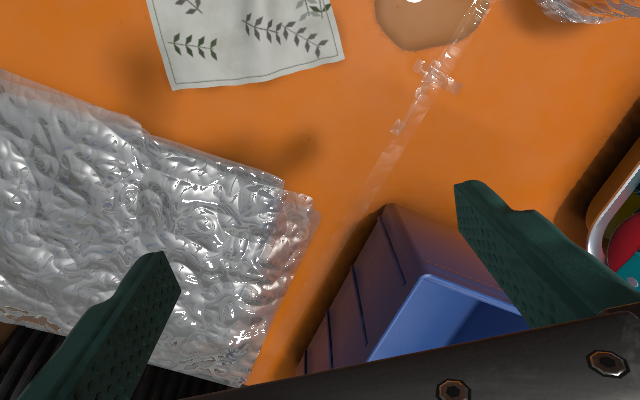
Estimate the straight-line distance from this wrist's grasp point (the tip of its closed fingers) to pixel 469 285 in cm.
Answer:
16.0

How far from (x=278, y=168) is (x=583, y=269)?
28.6 centimetres

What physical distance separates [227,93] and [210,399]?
295 millimetres

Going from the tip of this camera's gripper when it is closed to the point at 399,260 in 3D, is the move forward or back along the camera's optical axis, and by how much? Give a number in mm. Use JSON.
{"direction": "forward", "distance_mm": 143}

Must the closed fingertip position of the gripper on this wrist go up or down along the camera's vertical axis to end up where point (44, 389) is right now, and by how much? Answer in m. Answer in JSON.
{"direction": "down", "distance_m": 0.029}

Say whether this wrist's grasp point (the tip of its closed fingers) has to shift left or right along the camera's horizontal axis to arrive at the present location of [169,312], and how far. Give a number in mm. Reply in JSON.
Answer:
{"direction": "left", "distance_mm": 52}

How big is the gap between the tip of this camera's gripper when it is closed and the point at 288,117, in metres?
0.204

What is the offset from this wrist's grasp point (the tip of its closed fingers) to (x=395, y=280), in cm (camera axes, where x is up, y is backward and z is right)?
(-4.3, -13.7, 5.9)

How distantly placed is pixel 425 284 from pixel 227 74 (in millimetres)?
276

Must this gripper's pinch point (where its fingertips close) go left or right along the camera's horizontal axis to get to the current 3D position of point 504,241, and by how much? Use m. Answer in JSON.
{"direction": "right", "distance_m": 0.053}

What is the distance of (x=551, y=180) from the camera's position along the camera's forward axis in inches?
14.47

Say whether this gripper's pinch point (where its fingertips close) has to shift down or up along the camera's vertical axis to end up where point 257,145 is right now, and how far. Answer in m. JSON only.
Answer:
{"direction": "up", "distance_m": 0.063}

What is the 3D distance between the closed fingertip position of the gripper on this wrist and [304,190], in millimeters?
213

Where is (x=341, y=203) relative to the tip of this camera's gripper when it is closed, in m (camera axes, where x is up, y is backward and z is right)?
(0.012, -0.218, 0.024)

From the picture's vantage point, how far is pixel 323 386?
0.199ft

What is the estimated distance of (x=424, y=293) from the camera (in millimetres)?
410

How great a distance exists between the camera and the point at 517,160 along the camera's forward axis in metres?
0.358

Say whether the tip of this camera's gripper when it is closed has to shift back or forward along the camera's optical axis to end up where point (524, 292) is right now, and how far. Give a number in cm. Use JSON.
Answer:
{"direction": "back", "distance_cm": 5.1}

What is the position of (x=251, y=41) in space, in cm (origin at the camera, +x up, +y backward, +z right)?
(12.1, -30.2, -5.2)

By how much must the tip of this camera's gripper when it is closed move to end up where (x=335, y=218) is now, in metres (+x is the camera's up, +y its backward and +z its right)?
(-0.002, -0.224, 0.018)
